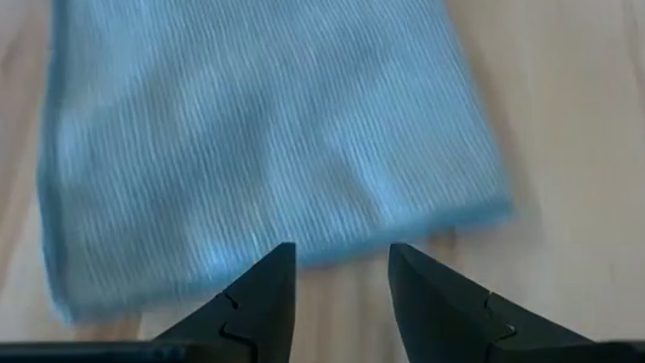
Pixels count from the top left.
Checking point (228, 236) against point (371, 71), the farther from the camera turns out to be point (371, 71).
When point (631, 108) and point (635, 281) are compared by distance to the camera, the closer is point (635, 281).
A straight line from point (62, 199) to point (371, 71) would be 117 millimeters long.
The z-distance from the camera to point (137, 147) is 133 millimeters.
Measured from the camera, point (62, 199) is 125 millimeters away.
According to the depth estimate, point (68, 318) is 115 millimeters from the camera.
